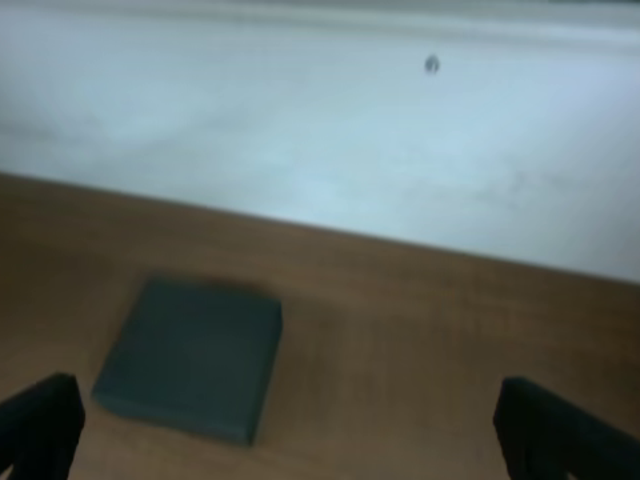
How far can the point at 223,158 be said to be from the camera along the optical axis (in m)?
0.708

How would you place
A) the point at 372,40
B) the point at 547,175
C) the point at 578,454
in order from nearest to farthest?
the point at 578,454 < the point at 372,40 < the point at 547,175

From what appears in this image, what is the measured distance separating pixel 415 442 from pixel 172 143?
57.8cm

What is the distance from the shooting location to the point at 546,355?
65.0cm

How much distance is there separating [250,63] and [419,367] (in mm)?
482

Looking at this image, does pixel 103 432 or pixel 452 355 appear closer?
pixel 103 432

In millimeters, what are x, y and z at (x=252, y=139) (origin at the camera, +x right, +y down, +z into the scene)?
(-105, -156, 664)

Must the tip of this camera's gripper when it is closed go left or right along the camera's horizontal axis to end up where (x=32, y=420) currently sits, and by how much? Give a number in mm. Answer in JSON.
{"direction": "left", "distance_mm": 44}

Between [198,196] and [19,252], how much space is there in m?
0.335

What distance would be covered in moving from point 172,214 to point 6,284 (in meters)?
0.304

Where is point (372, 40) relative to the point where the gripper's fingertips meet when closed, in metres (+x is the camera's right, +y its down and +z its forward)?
(0.068, -0.267, 0.412)

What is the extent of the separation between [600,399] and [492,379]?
141 mm

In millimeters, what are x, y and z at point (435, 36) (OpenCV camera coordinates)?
(127, -227, 489)

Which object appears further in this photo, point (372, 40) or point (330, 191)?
point (330, 191)

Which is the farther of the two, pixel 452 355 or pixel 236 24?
pixel 452 355

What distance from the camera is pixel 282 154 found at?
0.674 meters

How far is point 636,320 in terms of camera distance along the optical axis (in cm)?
69.0

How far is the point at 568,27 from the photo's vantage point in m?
0.457

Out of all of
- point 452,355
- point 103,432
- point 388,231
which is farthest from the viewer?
point 388,231

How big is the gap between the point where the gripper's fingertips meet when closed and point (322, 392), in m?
0.542

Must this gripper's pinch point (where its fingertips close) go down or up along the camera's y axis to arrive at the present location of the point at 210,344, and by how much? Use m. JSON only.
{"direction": "down", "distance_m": 0.102}

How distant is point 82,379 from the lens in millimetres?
604

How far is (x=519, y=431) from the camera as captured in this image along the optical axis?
0.089m

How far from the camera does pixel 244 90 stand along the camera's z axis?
594mm

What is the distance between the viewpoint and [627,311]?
699mm

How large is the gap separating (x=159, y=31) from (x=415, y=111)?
0.351 m

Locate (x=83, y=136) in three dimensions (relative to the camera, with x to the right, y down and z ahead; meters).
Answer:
(-0.420, -0.184, 0.734)
